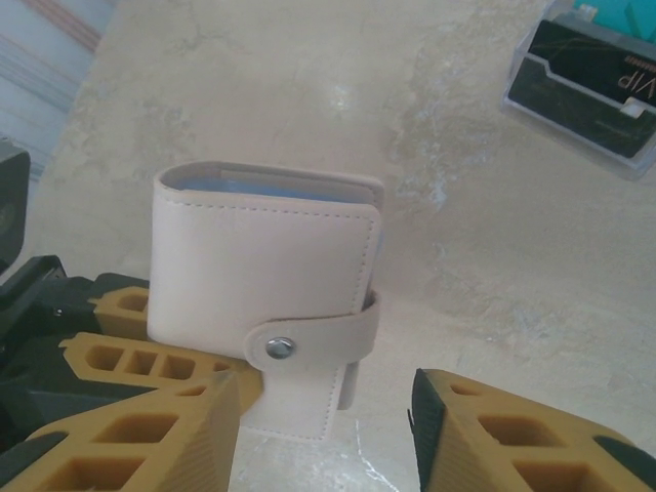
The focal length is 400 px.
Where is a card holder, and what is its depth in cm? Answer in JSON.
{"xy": [264, 250], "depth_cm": 12.2}
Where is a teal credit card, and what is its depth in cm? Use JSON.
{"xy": [631, 17], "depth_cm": 23.7}
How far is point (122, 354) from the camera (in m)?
0.134
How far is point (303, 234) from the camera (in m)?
0.121
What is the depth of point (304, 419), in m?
0.156
